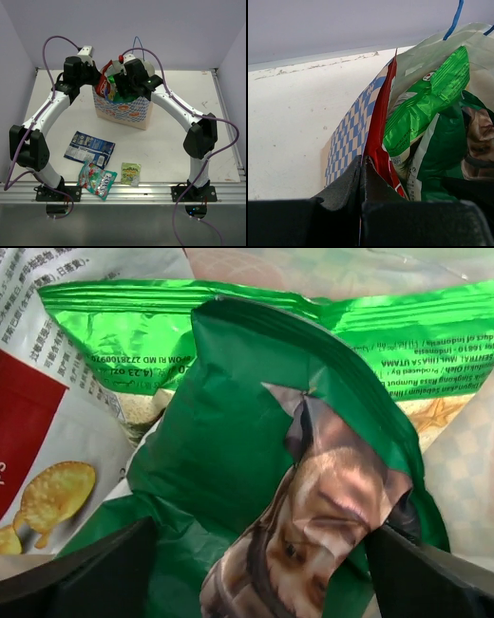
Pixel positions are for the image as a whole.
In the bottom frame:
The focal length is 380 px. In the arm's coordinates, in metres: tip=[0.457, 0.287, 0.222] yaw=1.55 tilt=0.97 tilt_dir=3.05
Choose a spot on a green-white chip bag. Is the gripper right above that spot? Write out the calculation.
Green-white chip bag: at (141, 333)
Where the gripper would land: (258, 526)
Gap right in the image ≈ -0.044 m
Gap up in the image ≈ 0.070 m
Image right, in the arm's axes = (cos(yaw), sin(yaw)) = (cos(1.55), sin(1.55)) = (0.021, 1.000)
Image up, in the arm's axes = (-sin(yaw), cos(yaw)) = (-1.000, 0.021)
Move = gap right · image right + gap up · image up = -0.044 · (0.021, 1.000) + 0.070 · (-1.000, 0.021) = (-0.071, -0.043) m
Goal = tip + move = (0.457, 0.287) + (-0.071, -0.043) = (0.386, 0.244) m
Length of the move = √((-0.071)² + (-0.043)²) = 0.083 m
Lined up (within 0.02 m)? 0.083 ≥ 0.02, so no
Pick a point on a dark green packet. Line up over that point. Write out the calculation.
Dark green packet: at (226, 457)
Where the gripper would land: (258, 526)
Gap right in the image ≈ -0.012 m
Gap up in the image ≈ 0.024 m
Image right, in the arm's axes = (cos(yaw), sin(yaw)) = (cos(1.55), sin(1.55)) = (0.021, 1.000)
Image up, in the arm's axes = (-sin(yaw), cos(yaw)) = (-1.000, 0.021)
Move = gap right · image right + gap up · image up = -0.012 · (0.021, 1.000) + 0.024 · (-1.000, 0.021) = (-0.024, -0.011) m
Goal = tip + move = (0.457, 0.287) + (-0.024, -0.011) = (0.433, 0.276) m
Length of the move = √((-0.024)² + (-0.011)²) = 0.026 m
Lined up before moving (within 0.02 m)? 0.026 ≥ 0.02, so no
